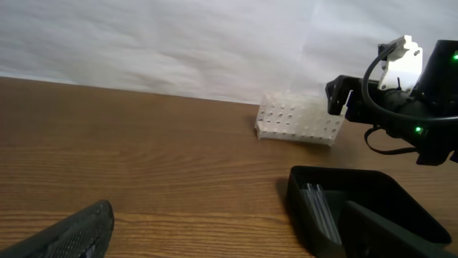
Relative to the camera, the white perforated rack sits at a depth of 49.1 cm.
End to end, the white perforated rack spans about 18.5 cm.
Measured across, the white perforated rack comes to 10.0 cm.
